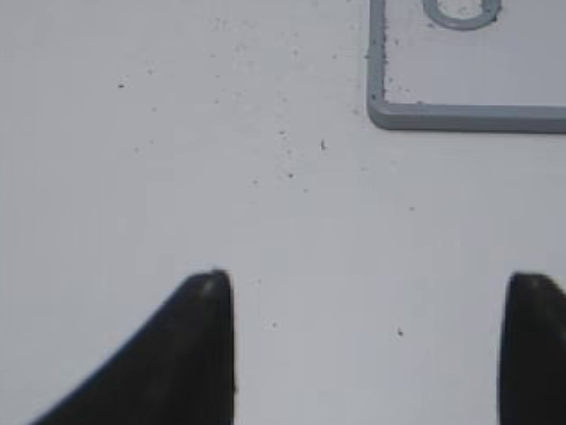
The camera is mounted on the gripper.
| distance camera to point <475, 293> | 35.0 centimetres |
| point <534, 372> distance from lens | 10.2 centimetres |
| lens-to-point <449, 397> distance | 32.9 centimetres |
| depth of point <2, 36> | 45.8 centimetres |
